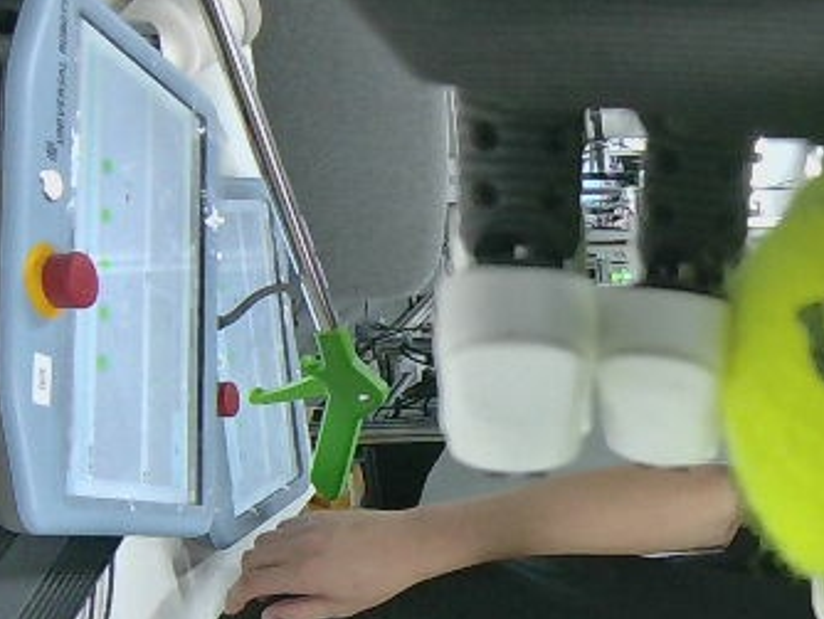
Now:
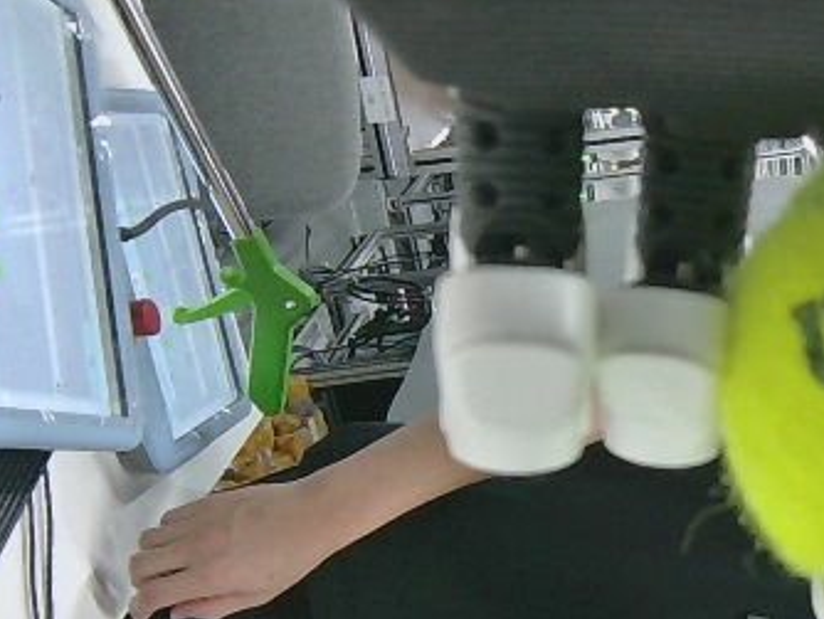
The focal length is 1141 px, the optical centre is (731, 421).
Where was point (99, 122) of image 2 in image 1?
[213, 219]
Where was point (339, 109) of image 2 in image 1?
[427, 201]
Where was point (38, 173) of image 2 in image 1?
[153, 269]
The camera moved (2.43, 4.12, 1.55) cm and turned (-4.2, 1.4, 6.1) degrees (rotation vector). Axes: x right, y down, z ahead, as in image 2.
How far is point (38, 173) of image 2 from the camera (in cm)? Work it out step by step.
Same point in image 1: (153, 269)
Lens distortion: small
With the camera's turn undone = (153, 269) rotated by (4.2, -1.4, -6.1) degrees = (93, 246)
Parallax in y = 246 - 173 = 73 px
Pixels from centre = 246 - 421 = -175 px
Depth = (focal length · move down - pixels from centre · move ahead) / parallax = (1141 · 4.12 - (-175) · 1.55) / 73 = (4700.92 - (-271.25)) / 73 = 4972.17 / 73 = 68.1 cm
